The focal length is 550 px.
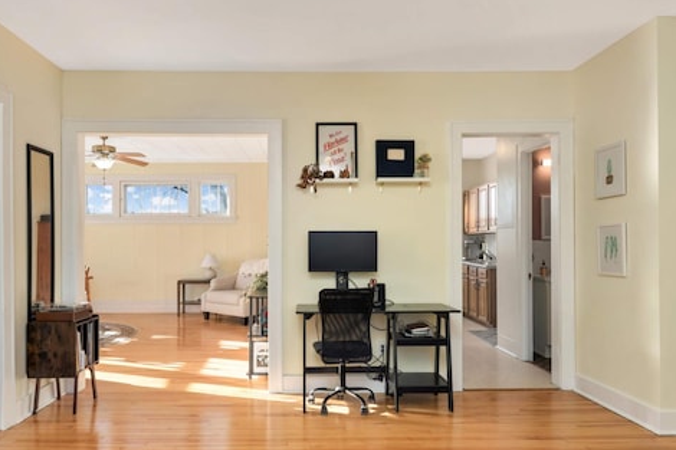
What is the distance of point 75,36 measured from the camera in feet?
12.9

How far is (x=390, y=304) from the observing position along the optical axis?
15.0ft

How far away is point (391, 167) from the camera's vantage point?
4690 millimetres

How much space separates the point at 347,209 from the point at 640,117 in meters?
2.22

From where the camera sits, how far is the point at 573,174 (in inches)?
189

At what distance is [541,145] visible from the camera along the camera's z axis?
5929mm

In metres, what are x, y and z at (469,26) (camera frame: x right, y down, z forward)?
(0.89, -1.35, 3.89)

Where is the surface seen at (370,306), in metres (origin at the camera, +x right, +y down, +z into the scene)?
(0.23, 0.60, 4.03)

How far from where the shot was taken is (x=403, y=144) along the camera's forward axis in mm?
4712

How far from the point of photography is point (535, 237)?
244 inches

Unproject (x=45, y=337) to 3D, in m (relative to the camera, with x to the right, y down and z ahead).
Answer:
(-2.14, 0.82, 3.92)

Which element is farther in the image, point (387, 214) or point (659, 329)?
point (387, 214)

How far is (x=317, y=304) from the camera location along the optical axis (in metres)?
4.63

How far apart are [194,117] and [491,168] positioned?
6.29 m

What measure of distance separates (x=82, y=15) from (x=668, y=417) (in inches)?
181

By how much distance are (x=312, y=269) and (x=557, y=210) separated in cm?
215

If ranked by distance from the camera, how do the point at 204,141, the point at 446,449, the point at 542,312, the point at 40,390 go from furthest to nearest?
the point at 204,141, the point at 542,312, the point at 40,390, the point at 446,449

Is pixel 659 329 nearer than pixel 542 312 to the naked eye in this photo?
Yes

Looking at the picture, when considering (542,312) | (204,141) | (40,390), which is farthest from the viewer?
(204,141)

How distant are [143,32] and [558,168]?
11.4ft

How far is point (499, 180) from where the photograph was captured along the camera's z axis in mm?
6696

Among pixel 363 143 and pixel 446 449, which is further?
pixel 363 143

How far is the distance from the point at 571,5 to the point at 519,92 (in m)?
1.28
